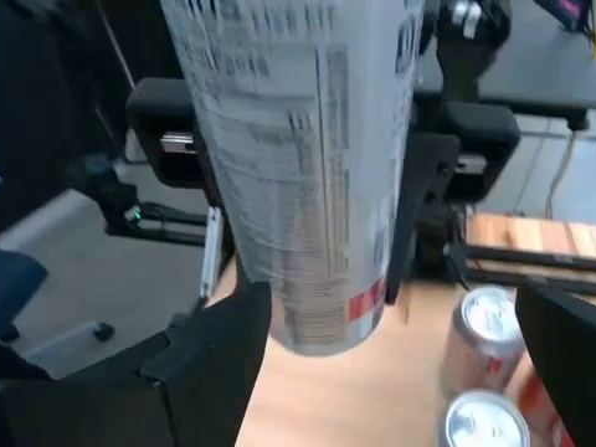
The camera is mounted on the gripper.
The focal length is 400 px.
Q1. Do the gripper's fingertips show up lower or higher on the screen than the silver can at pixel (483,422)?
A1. Higher.

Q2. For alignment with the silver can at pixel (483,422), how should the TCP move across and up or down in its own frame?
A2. Right 7.5 cm, down 16.8 cm.

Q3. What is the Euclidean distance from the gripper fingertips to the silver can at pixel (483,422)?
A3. 21.6 cm.

